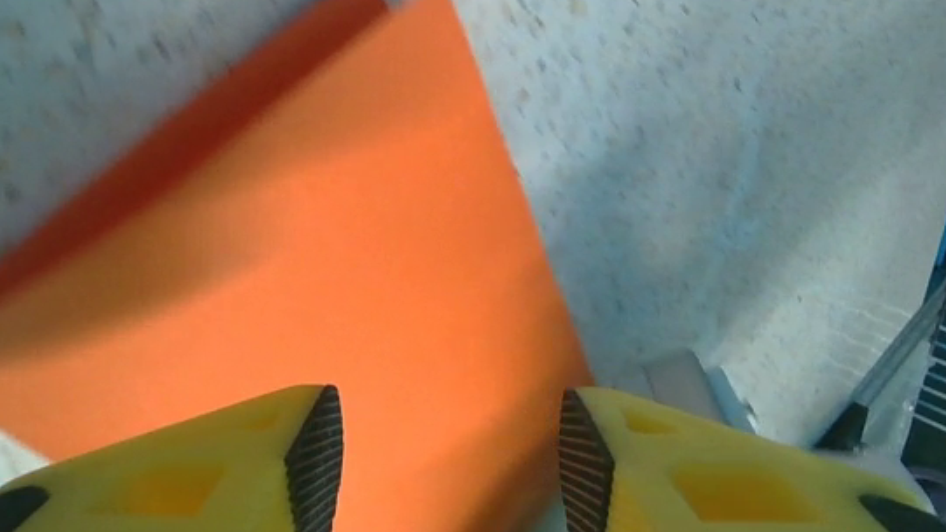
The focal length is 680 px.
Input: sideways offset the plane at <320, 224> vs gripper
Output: 26 millimeters to the left
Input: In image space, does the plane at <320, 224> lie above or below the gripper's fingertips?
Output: above
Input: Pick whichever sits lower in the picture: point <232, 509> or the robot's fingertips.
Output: point <232, 509>
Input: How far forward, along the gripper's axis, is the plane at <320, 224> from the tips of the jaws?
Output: 47 millimeters
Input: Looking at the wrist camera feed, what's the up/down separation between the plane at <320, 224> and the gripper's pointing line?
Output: 2 millimeters up
